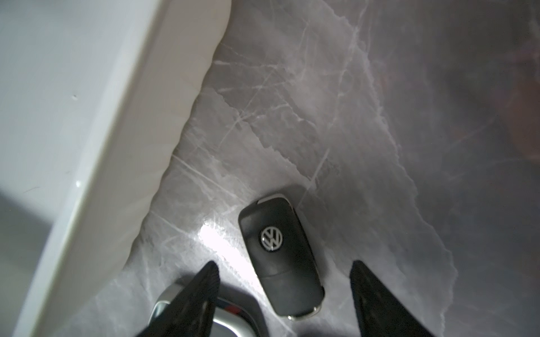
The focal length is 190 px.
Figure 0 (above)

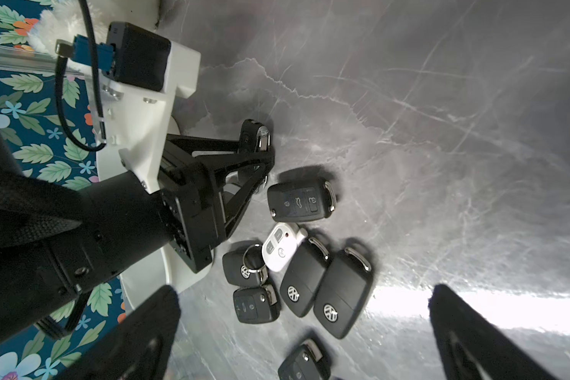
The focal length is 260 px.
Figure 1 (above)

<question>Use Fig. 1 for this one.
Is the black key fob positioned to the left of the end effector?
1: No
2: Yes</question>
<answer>1</answer>
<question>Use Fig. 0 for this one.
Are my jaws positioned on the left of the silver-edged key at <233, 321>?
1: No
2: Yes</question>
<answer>1</answer>
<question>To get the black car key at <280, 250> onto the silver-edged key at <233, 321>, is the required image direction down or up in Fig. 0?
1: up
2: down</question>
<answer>2</answer>
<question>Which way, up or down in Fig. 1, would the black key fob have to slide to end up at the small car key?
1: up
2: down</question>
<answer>1</answer>
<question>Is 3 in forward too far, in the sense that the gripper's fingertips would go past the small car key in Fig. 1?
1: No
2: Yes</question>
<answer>1</answer>
